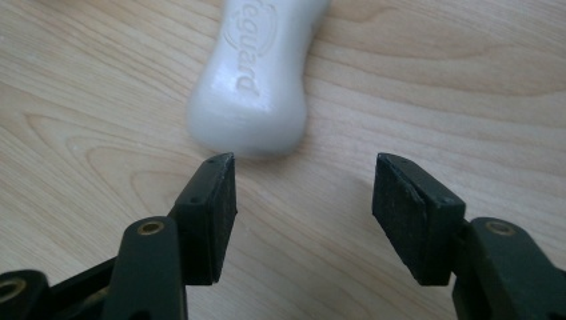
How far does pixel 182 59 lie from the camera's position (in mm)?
150

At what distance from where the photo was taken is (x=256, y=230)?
127mm

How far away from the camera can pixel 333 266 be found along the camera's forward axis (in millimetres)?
120

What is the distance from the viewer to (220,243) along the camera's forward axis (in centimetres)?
7.8

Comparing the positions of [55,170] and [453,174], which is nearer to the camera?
[453,174]

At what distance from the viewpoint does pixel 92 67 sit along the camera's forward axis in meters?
0.16

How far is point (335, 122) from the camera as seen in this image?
5.17 inches

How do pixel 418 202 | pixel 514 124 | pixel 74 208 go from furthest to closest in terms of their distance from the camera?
pixel 74 208
pixel 514 124
pixel 418 202

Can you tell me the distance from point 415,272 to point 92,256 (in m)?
0.14

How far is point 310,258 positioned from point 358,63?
0.09m

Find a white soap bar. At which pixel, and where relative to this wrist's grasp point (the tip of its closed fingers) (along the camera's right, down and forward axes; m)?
(258, 74), offset (-0.018, -0.039, -0.004)

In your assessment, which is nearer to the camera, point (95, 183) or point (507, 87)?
point (507, 87)

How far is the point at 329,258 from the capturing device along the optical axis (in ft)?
0.40

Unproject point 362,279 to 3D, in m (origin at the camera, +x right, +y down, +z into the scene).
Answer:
(0.032, 0.049, 0.117)

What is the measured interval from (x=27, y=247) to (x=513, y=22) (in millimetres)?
253

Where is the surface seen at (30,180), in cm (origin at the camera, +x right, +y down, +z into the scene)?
(-13.2, 1.1, 15.1)

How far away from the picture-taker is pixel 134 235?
0.06 meters

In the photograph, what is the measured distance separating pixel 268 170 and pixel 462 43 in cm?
10.4
